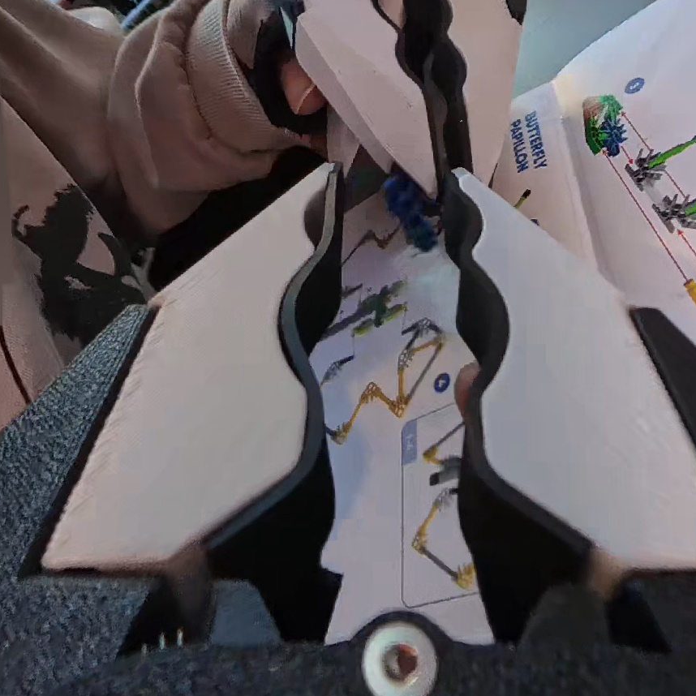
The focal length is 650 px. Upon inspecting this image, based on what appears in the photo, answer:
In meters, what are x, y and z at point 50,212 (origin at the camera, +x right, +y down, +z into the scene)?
(-0.141, -0.069, 0.321)

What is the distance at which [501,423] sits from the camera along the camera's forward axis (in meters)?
0.08

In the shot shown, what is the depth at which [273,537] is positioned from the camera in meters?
0.07

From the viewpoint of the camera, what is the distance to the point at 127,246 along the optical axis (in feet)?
1.32

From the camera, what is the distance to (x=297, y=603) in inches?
8.38

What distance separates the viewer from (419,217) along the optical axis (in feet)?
0.53

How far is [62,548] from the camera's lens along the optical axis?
0.07m

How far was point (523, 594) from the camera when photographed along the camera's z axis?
0.258ft

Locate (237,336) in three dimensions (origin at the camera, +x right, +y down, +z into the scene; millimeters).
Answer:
(-15, -3, 92)

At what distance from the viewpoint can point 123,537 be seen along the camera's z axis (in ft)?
0.23

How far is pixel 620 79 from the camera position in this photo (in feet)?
0.70

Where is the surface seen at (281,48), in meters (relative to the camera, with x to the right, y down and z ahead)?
(-0.020, -0.093, 0.190)
